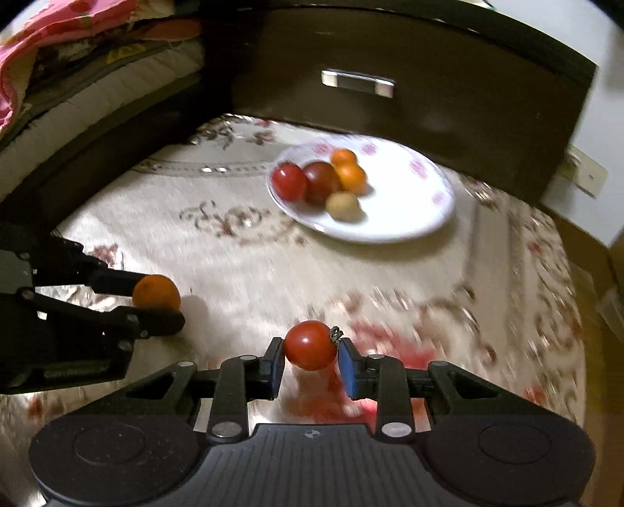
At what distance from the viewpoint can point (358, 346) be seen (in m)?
0.188

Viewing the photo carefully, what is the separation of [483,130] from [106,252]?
431 mm

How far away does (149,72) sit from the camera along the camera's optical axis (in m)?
0.294

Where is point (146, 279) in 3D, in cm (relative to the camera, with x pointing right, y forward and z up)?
(-10.9, 16.6, -0.3)

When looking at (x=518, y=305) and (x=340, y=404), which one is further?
(x=518, y=305)

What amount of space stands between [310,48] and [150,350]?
37.9cm

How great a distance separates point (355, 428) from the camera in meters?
0.058

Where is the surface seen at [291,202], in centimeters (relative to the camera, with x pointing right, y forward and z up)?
(-2.0, 24.8, 6.3)

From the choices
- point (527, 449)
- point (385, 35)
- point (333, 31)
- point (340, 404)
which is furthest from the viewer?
point (333, 31)

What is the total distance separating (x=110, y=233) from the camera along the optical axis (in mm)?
251

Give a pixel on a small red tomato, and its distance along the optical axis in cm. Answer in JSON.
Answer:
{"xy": [311, 344], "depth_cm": 12.9}

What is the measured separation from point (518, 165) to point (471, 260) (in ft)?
0.527

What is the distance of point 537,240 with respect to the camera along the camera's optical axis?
0.254 meters

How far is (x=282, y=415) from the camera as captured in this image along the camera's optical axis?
0.158 metres

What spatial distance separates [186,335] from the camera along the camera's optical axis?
19.0 centimetres

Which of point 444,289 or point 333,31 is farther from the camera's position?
point 333,31

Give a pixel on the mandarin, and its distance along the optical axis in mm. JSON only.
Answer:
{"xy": [155, 291], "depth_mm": 164}

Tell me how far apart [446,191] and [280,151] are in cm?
21.2

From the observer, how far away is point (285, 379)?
17.3cm
